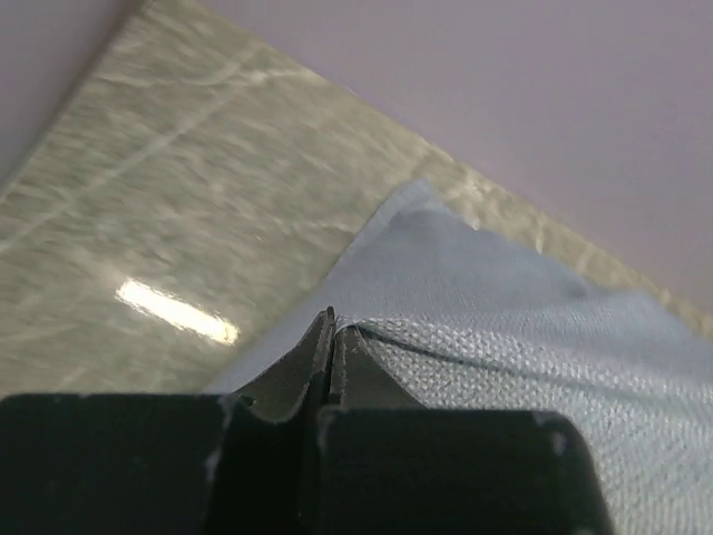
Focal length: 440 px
> distance camera the spot at [349, 159]
50.3 cm.
> distance camera the spot at [183, 168]
44.0 cm.
> distance camera the spot at [86, 242]
40.0 cm.
> distance camera the spot at [375, 118]
52.5 cm.
> distance camera the spot at [75, 83]
42.2 cm.
> distance camera the spot at [305, 52]
49.0 cm.
